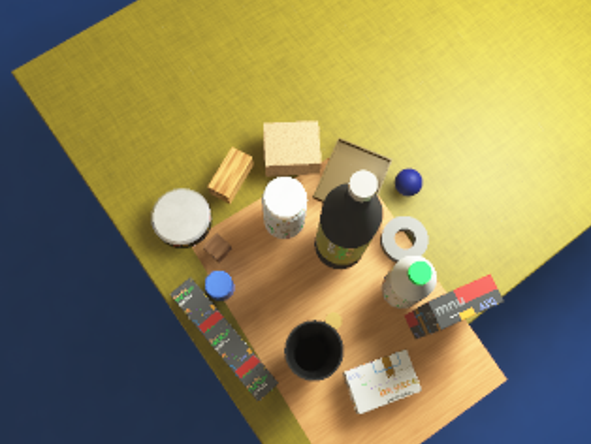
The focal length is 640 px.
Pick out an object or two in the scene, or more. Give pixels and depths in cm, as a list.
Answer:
- box (224, 339): 88.3 cm
- bottle (349, 221): 74.2 cm
- jar (285, 207): 84.6 cm

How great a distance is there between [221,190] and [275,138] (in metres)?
0.11

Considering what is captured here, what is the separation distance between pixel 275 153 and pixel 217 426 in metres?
0.81

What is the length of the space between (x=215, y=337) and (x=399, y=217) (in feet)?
1.05

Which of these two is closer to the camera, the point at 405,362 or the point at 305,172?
the point at 405,362

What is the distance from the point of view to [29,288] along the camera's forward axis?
1.58 meters

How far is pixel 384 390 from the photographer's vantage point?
0.87 meters

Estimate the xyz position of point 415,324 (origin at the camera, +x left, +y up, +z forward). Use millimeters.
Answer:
(-167, -143, 893)

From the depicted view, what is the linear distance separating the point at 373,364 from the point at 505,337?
2.634ft

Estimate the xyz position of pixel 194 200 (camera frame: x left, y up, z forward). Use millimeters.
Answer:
(146, 32, 940)

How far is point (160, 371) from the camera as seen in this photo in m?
1.53

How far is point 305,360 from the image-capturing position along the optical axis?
3.008 feet

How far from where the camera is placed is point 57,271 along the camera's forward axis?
5.209 ft

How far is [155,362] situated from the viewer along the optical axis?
1539 millimetres

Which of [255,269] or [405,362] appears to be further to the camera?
[255,269]

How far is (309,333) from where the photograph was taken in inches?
35.25

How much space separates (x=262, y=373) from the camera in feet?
2.86
